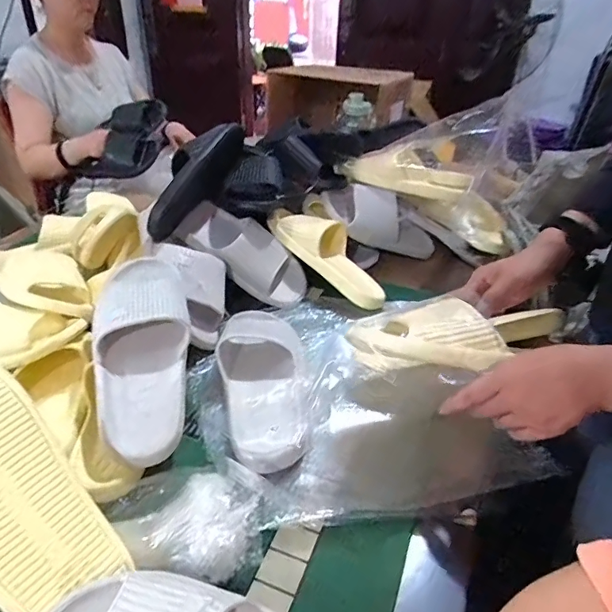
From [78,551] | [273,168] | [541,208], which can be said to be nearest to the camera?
[78,551]

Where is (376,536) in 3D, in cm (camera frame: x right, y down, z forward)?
(6.8, 22.4, 46.0)

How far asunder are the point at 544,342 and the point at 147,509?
48.6 cm

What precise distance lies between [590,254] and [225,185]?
20.93 inches

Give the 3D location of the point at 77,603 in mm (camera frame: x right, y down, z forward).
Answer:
(-172, 224, 356)

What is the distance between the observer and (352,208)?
0.86 metres

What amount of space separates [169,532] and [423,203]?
69.0 centimetres

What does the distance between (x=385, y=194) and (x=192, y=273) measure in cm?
39.8

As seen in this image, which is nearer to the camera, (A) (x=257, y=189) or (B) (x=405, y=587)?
(B) (x=405, y=587)

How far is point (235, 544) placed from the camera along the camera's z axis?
422mm

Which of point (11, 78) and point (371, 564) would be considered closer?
point (371, 564)

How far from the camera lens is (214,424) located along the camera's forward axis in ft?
1.87

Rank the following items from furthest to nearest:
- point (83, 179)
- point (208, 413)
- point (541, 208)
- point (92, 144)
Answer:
point (83, 179), point (92, 144), point (541, 208), point (208, 413)

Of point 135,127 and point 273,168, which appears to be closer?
point 273,168

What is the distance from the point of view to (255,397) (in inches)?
22.75

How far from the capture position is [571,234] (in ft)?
1.81

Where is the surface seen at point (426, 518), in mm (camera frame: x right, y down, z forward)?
(121, 214, 476)

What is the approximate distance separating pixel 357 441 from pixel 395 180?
0.50 metres

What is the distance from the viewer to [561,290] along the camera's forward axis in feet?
1.87

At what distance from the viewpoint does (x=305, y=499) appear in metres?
0.49

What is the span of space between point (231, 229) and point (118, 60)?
1022 mm

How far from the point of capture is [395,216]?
2.915 feet

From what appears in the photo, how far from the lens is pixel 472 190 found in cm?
92.1
